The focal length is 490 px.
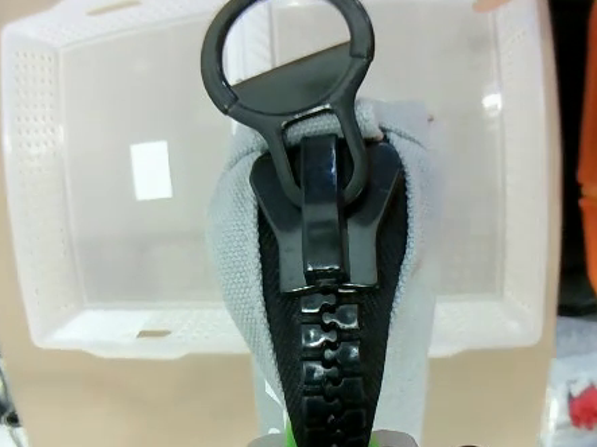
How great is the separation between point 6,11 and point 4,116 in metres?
0.163

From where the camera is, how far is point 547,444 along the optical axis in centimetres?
130.1

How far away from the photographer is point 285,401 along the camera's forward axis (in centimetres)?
11.1

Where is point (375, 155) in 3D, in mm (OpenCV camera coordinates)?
(20, -18, 124)

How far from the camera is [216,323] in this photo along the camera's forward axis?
40.0 cm

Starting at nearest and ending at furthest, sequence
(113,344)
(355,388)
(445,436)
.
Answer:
(355,388) < (113,344) < (445,436)

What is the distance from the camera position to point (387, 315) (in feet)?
0.364

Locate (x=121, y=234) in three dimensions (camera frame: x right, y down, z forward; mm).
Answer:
(-165, 9, 439)

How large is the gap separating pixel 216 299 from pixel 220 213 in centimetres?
31.2

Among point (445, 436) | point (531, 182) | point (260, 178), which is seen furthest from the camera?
point (445, 436)

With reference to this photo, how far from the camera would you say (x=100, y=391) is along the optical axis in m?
0.472

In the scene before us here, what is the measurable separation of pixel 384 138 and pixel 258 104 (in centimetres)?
3.5

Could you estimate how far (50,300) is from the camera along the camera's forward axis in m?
0.412

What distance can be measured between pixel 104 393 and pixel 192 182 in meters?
0.248

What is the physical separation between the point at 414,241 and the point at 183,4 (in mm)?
336

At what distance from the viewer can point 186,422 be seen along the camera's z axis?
1.517 ft

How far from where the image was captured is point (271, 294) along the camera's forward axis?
118 mm

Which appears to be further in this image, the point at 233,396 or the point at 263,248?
the point at 233,396

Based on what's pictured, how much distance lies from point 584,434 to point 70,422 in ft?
4.881

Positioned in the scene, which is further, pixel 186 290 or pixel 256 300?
pixel 186 290

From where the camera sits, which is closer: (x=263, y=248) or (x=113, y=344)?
(x=263, y=248)

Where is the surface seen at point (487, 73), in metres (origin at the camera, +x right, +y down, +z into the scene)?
(0.155, -0.128, 0.376)

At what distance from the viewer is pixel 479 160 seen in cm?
38.7
